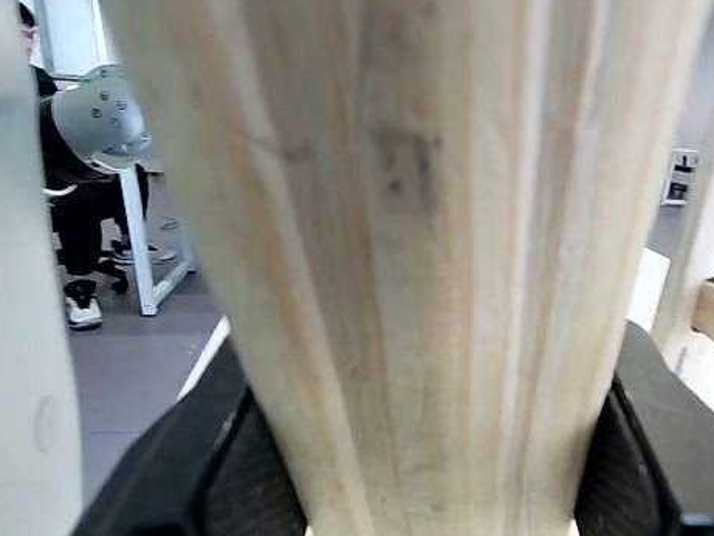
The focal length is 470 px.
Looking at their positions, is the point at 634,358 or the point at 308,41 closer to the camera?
the point at 308,41

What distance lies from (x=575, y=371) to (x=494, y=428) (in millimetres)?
12

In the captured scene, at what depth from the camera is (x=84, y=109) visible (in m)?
0.359

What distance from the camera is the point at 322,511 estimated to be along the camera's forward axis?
7.0cm

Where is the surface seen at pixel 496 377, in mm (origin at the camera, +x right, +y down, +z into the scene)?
(16, 13, 52)

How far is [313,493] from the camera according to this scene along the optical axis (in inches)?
2.71

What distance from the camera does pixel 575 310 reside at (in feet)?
0.162

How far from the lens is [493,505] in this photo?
63 mm

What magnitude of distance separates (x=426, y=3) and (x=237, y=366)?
52 millimetres

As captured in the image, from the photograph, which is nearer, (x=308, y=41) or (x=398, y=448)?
(x=308, y=41)

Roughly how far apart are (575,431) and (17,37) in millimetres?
233

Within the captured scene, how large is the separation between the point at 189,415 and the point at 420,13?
0.169 feet

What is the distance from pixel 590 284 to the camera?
4.8cm

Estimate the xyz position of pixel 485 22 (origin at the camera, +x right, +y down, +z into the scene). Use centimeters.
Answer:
(1.2, -2.3, 4.3)

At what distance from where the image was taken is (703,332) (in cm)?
24.0

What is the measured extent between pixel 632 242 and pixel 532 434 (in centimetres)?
2.7

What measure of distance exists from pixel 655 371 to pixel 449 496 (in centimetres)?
3.3

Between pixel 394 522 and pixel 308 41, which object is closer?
pixel 308 41

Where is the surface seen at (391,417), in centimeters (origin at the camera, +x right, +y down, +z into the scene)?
(0.4, 1.8, 5.6)

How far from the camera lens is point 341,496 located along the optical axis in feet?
0.216

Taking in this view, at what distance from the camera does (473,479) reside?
2.38 inches
